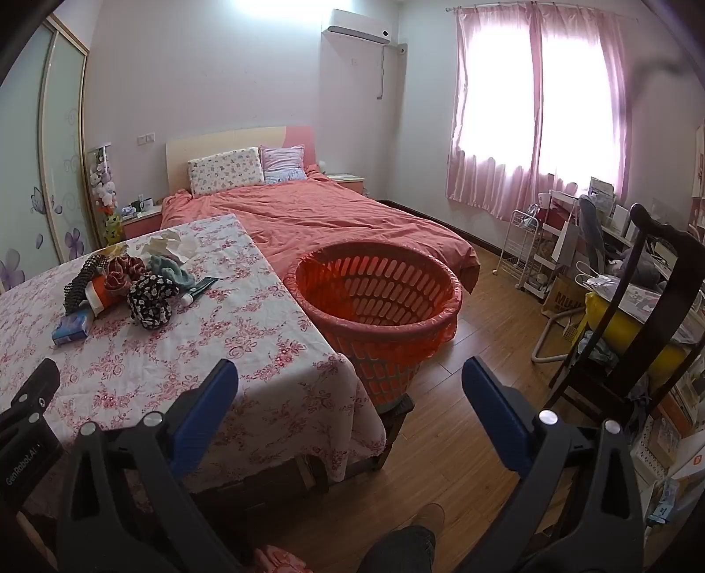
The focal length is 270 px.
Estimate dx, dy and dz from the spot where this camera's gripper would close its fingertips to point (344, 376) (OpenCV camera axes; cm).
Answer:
(-0.8, 5.5, 14.3)

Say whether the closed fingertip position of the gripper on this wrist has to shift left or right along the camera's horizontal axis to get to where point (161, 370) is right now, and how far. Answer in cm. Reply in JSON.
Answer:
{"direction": "left", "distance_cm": 20.0}

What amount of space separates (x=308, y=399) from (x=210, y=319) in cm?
15.5

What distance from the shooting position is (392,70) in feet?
8.472

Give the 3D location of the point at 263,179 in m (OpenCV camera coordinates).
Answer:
(-0.787, -0.979, 2.226)

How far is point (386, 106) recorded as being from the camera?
9.279 feet

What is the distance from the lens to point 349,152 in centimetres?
291.9

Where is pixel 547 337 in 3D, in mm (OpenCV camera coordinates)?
(1242, 311, 1358)

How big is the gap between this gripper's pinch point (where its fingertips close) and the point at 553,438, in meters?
0.096

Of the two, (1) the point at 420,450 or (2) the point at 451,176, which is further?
(2) the point at 451,176

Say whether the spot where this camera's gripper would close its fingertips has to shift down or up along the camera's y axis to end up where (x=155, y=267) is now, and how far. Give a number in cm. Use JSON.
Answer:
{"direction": "up", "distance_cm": 6.9}

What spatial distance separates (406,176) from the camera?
10.182 feet

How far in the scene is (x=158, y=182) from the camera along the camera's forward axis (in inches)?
76.19

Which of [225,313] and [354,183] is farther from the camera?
[354,183]

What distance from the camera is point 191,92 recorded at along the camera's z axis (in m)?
1.686

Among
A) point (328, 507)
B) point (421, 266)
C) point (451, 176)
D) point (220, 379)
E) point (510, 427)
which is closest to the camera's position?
point (510, 427)

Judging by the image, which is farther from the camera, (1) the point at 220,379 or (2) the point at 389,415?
(2) the point at 389,415

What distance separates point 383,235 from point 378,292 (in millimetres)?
697

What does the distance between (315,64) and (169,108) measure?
5.140 feet

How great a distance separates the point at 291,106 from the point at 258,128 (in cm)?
43.8

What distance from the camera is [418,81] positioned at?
2.436 meters

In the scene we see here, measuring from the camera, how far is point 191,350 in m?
0.254

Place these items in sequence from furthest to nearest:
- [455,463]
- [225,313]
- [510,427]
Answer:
[455,463], [225,313], [510,427]

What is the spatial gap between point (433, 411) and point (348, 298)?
72.9 cm

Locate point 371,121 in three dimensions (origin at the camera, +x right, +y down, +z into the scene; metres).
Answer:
(0.254, -2.023, 2.854)

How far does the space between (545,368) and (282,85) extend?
125.87 inches

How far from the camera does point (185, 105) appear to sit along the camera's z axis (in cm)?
172.4
